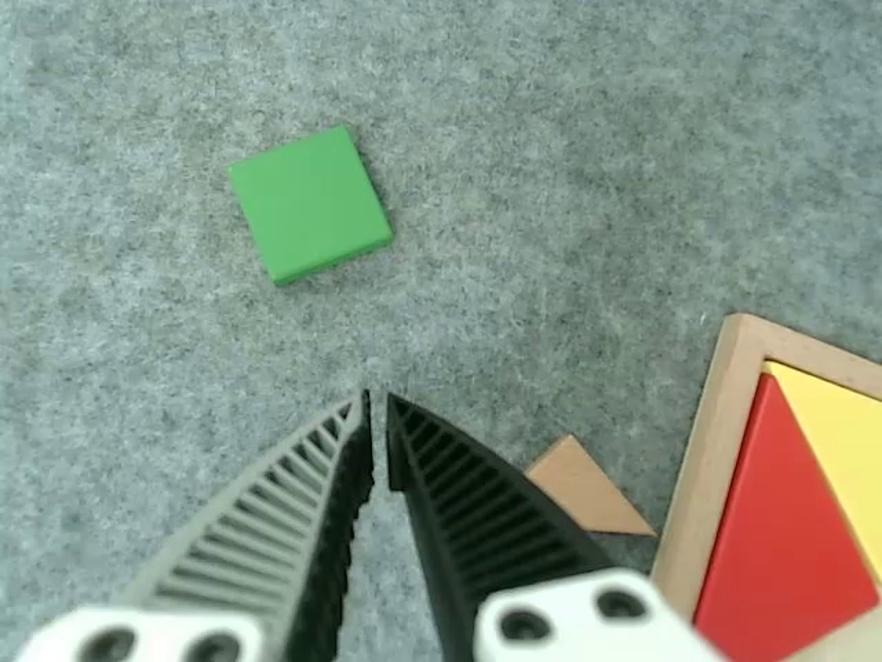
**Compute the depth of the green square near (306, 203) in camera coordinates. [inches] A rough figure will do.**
The green square near (306, 203) is at a depth of 7 in.

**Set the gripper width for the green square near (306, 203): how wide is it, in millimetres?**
Measured across, the green square near (306, 203) comes to 36 mm.

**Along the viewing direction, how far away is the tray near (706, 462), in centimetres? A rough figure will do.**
The tray near (706, 462) has a depth from the camera of 17 cm.

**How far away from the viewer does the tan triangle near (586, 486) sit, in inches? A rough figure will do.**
Along the camera's viewing axis, the tan triangle near (586, 486) is 7 in out.

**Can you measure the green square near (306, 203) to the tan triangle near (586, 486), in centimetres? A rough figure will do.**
The distance of the green square near (306, 203) from the tan triangle near (586, 486) is about 11 cm.

